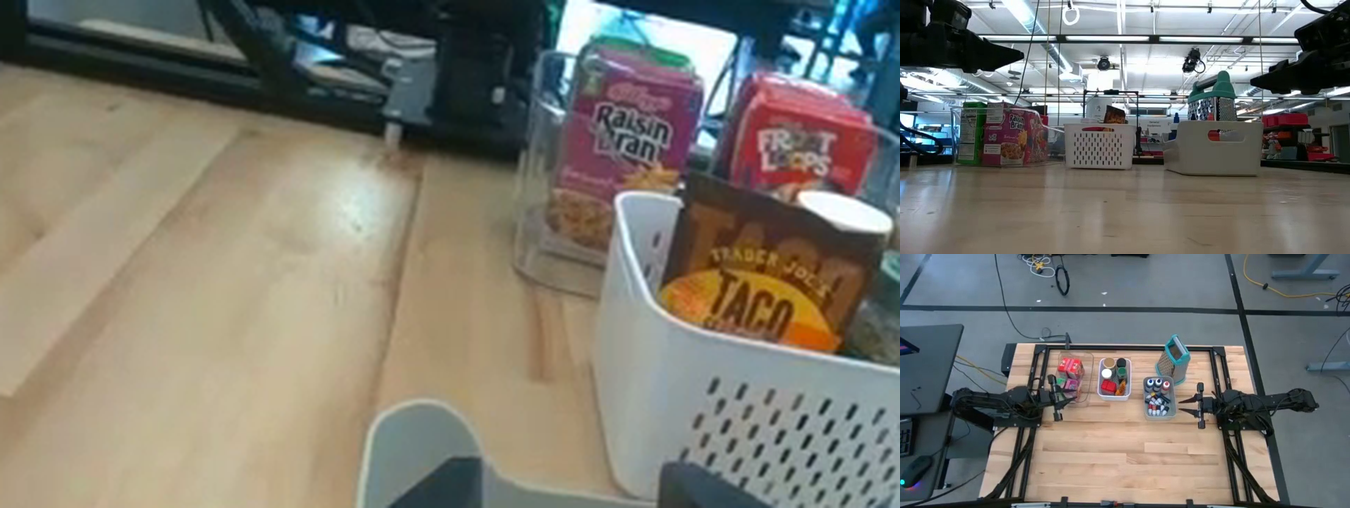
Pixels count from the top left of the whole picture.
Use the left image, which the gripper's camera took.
Prompt: Should the end effector go left or right so it's aligned with the taco seasoning packet @ x=774, y=287?
Response: Right.

Prompt: Along the approach direction, how far must the gripper still advance to reach the taco seasoning packet @ x=774, y=287? Don't use digits.
Response: Twenty-five centimetres.

